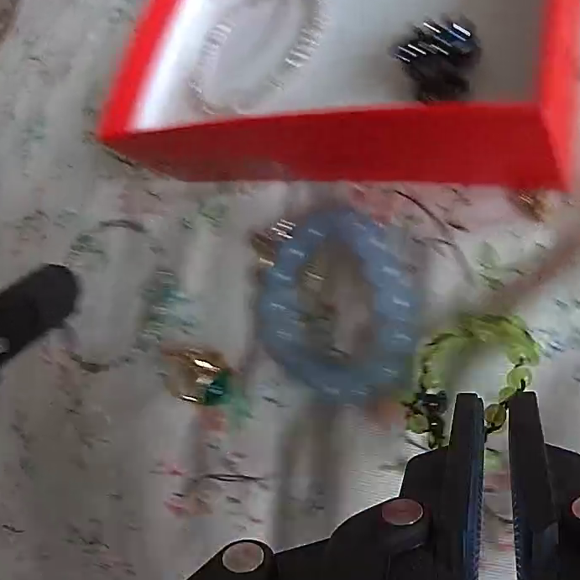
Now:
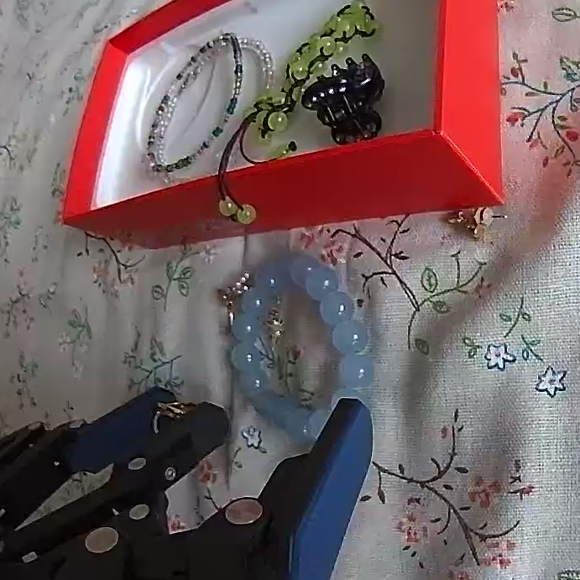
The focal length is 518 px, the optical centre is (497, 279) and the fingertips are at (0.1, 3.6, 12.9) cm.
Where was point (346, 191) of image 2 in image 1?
[415, 152]
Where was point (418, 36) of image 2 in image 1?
[513, 9]
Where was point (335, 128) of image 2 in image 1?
[423, 85]
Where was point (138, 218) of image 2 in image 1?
[178, 148]
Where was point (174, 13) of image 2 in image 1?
out of view
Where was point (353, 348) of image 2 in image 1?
[396, 312]
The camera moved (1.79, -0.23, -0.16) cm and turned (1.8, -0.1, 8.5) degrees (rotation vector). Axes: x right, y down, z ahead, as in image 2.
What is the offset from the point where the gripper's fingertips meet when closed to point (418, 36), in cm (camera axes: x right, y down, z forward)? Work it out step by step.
Same point in image 1: (513, 9)
Lens distortion: too large to triangulate
Estimated depth ≈ 14.3 cm
Right of the camera ≈ -2.4 cm
Down from the camera ≈ -7.4 cm
Offset = (right, down, depth) - fingertips = (-2.4, -7.4, 14.3) - (0.1, 3.6, 12.9) = (-2.5, -11.0, 1.4) cm
Would the fingertips close on that exact spot? no
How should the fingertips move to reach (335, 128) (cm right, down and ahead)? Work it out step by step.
Same point in image 1: (423, 85)
Lens distortion: large, but it mostly cancels out here
Without the rotation = (423, 85) rotated by (-1.8, 0.1, -8.5) degrees = (398, 116)
Disparity in x = 398 - 335 = 63 px
Pixels from centre = 398 - 497 = -99 px
Depth = (focal length × move right - pixels from centre × move ahead) / disparity = (518 × 1.79 - (-99) × (-0.16)) / 63 = (927.22 - 15.84) / 63 = 911.38 / 63 = 14.5 cm
Right of the camera ≈ -4.9 cm
Down from the camera ≈ -4.5 cm
Offset = (right, down, depth) - fingertips = (-4.9, -4.5, 14.5) - (0.1, 3.6, 12.9) = (-5.0, -8.1, 1.6) cm
Would the fingertips close on that exact spot? no
